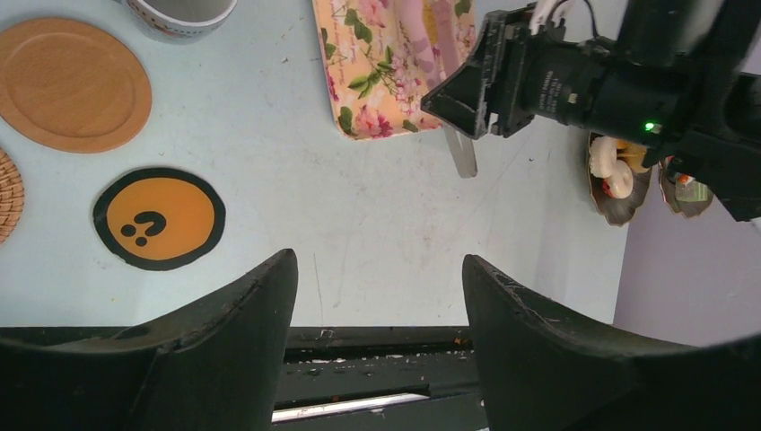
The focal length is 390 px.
1. Ignoring left-right and up-down, how far ahead of the fingers along the gripper's axis is the wooden coaster seen at (72, 83)?
A: 6.2 inches B: 11.1 inches C: 3.4 inches
A
2. On which side, left or right, of the fingers is the wooden coaster seen at (72, 83)?
A: right B: left
B
